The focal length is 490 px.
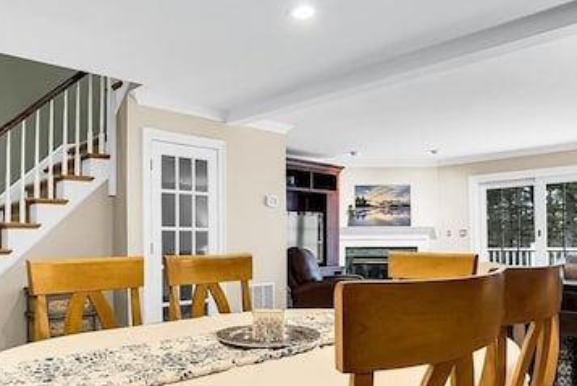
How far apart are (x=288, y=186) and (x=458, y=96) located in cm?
260

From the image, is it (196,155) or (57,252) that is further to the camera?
(196,155)

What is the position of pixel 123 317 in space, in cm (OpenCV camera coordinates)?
(-142, 107, 405)

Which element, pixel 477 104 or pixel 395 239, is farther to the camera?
pixel 395 239

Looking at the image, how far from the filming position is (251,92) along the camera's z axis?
427 centimetres

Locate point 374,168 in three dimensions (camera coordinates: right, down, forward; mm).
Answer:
(1386, -381, 8567)

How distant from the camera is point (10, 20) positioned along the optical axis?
2.67 metres

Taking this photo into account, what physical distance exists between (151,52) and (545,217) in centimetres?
636

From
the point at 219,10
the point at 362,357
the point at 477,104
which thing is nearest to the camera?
the point at 362,357

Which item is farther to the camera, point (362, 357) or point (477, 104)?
point (477, 104)

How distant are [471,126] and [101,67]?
4207 mm

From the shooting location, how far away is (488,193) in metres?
8.22

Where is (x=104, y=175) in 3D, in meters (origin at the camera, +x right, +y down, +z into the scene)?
(-1.62, -0.16, 4.20)

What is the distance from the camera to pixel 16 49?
3058 mm

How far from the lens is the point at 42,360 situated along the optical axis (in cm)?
118

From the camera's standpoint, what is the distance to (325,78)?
3964 millimetres

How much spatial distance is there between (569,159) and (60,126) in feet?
21.7

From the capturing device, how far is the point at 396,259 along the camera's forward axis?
2393mm

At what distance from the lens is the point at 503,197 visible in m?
8.06

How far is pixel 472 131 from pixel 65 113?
459 centimetres

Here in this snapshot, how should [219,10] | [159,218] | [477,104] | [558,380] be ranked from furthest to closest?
[477,104] > [159,218] > [558,380] > [219,10]

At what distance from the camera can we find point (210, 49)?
3.26m

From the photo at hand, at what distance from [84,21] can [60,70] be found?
9.50ft
